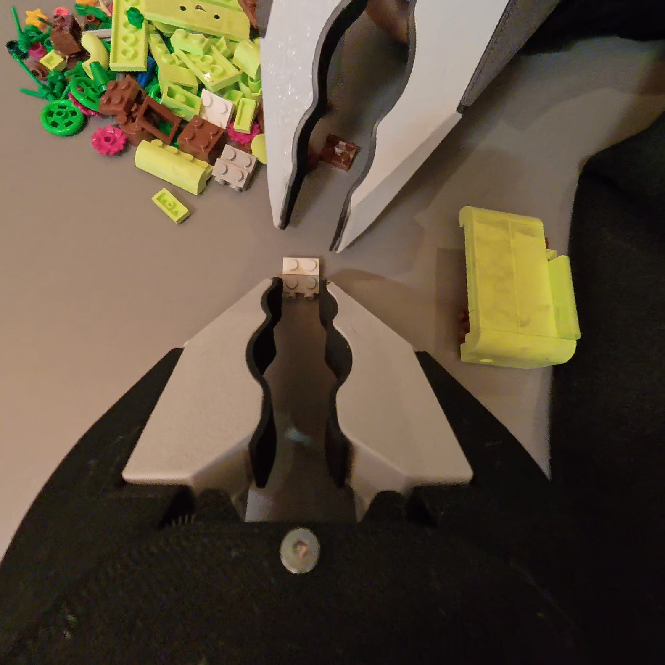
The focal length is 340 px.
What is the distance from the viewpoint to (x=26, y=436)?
0.125 meters

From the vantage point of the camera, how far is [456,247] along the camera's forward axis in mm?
169

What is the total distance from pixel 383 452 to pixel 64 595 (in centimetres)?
5.4

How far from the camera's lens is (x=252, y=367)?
88mm

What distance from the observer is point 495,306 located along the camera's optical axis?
0.444 feet

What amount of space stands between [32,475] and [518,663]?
159 millimetres

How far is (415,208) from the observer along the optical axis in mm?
170

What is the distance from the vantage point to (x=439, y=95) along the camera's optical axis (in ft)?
0.353

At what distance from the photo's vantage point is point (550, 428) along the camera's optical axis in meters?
0.160

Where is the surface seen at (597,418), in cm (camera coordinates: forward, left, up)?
(14.4, -10.3, -3.3)

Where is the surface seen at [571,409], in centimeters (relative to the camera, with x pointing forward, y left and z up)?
(15.3, -9.9, -3.2)

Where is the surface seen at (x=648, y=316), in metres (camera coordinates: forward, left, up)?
(0.145, -0.124, 0.007)

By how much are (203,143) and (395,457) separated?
0.499ft

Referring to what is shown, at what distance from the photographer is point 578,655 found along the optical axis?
4.5 centimetres

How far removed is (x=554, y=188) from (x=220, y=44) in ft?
0.604

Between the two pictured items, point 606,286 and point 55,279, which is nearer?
point 55,279

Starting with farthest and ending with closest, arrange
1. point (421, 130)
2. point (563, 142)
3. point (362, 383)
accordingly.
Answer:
point (563, 142), point (421, 130), point (362, 383)

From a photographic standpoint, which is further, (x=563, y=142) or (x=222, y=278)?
(x=563, y=142)

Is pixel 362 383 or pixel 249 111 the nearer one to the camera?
pixel 362 383

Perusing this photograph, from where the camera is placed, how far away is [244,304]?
11.3 cm

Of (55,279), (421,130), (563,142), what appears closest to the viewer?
(421,130)

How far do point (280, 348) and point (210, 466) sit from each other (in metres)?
0.085

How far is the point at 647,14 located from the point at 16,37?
0.338m
